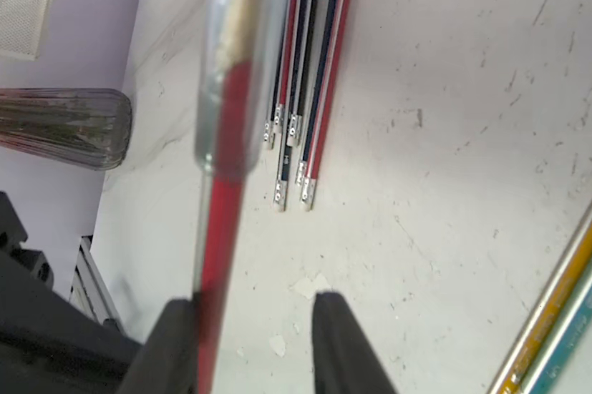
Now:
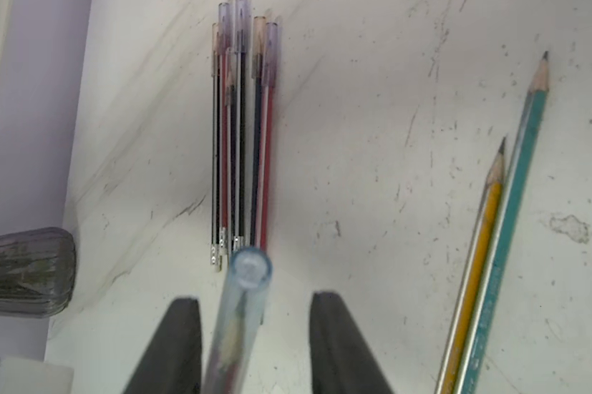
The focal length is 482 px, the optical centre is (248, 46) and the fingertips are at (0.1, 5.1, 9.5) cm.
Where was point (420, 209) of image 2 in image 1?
[542, 104]
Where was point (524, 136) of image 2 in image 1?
out of view
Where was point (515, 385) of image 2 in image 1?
out of view
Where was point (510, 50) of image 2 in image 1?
out of view
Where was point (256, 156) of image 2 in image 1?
[328, 29]
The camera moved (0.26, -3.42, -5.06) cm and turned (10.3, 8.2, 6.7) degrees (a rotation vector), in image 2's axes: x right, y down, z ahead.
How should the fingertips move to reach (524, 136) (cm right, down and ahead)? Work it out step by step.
In image 1: out of view, so can't triangulate
Estimated depth ≈ 20.7 cm
Right of the camera ≈ 11.8 cm
Down from the camera ≈ 3.6 cm
From the fingertips = (right, down, depth) - fingertips = (11.8, 3.6, 20.7) - (0.1, 5.1, 9.5) = (11.7, -1.5, 11.2) cm
Between the fingers? no
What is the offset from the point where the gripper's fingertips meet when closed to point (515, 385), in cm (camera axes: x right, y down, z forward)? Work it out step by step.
In image 1: out of view, so can't triangulate
Estimated depth ≈ 19.8 cm
Right of the camera ≈ 11.0 cm
Down from the camera ≈ 13.0 cm
From the fingertips = (right, down, depth) - fingertips = (11.0, 13.0, 19.8) - (0.1, 5.1, 9.5) = (10.9, 7.9, 10.3) cm
Between the fingers? no
